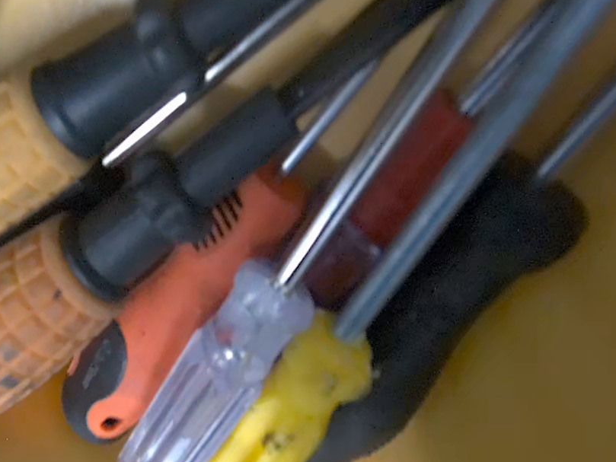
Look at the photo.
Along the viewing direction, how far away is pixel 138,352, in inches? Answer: roughly 4.6 inches
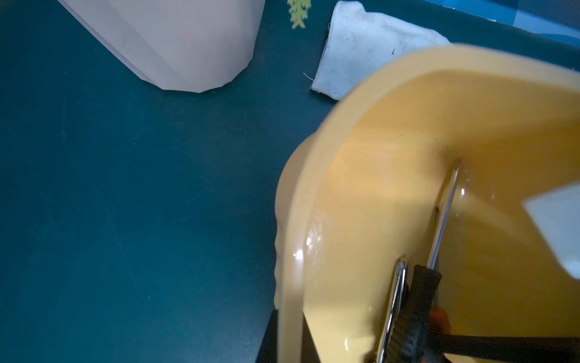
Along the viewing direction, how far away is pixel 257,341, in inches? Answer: roughly 7.0 inches
